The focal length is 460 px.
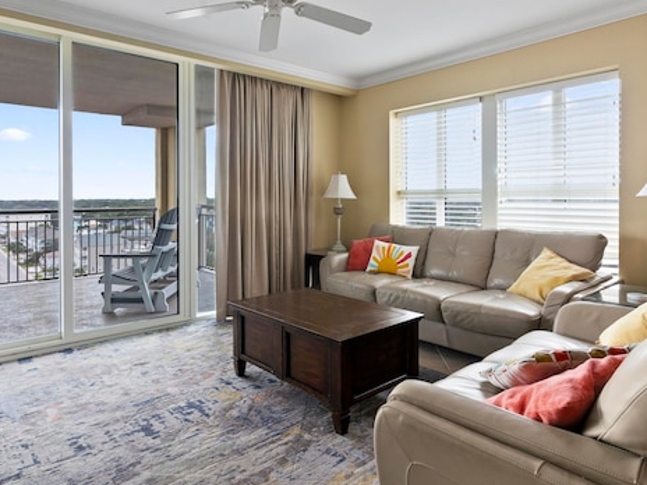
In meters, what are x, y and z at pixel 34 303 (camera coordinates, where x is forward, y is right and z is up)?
(4.18, -2.64, -0.55)

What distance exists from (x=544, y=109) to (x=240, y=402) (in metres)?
3.28

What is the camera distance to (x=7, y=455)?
6.94 feet

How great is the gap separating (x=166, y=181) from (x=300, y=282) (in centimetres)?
174

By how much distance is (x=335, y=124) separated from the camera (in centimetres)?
544

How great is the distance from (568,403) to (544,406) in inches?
2.3

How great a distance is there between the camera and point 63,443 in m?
2.21

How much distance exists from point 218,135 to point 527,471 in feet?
12.9

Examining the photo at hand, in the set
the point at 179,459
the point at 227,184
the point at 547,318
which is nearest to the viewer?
the point at 179,459

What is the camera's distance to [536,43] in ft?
12.3

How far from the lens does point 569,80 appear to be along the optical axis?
3.65 m

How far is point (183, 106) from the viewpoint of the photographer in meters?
4.16

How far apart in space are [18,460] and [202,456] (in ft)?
2.70

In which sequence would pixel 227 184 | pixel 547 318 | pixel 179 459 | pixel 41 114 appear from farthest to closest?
pixel 227 184 → pixel 41 114 → pixel 547 318 → pixel 179 459

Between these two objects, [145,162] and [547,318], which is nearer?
[547,318]

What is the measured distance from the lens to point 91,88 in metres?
3.69

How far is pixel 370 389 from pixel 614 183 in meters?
2.52

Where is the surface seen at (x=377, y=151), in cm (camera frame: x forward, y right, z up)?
(510, 59, 101)

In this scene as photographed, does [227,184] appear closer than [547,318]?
No

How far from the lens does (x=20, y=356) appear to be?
336 centimetres

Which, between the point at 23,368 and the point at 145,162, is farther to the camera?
the point at 145,162

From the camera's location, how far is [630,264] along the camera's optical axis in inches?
134

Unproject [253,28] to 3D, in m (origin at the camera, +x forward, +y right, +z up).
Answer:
(3.62, -0.56, 1.70)
